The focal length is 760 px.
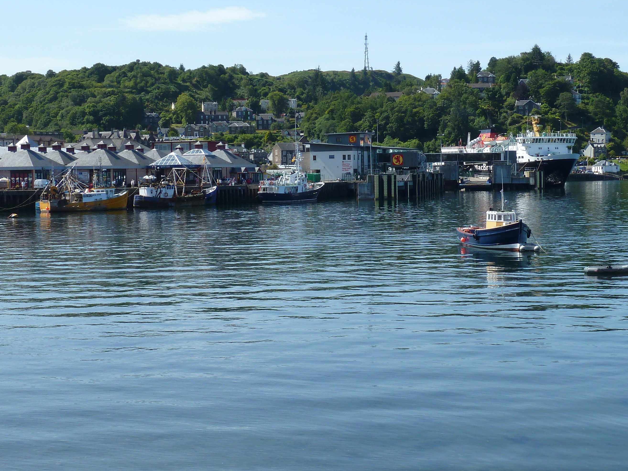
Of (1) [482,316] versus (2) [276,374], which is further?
(1) [482,316]

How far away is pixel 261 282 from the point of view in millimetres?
41163

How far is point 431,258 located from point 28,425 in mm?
34595

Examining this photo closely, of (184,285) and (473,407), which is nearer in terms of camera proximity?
(473,407)

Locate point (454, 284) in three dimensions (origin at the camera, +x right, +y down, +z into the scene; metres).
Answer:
(7.43, 2.59, 39.45)

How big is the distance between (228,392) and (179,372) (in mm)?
2751

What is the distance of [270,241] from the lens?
61704mm

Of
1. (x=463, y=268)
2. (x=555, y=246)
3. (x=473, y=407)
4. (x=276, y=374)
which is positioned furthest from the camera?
(x=555, y=246)

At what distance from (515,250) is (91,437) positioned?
38.7m

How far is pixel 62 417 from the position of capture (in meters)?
19.4

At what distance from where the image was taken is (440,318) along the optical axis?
30.7 m

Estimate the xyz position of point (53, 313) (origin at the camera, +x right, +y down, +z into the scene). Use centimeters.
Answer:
(-1121, 335, 3338)

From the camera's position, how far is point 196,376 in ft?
75.0

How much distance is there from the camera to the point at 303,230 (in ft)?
233

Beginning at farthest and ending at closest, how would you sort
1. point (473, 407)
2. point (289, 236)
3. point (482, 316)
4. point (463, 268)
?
1. point (289, 236)
2. point (463, 268)
3. point (482, 316)
4. point (473, 407)

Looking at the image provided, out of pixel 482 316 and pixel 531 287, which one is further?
pixel 531 287

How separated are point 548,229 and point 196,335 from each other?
48.2m

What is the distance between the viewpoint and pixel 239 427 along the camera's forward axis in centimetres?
1826

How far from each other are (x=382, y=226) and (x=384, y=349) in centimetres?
4869

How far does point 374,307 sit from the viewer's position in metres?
33.2

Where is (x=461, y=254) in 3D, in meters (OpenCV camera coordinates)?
(10.20, 1.32, 51.76)

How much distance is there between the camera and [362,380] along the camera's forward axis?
22099mm

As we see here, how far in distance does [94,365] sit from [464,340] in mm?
12537
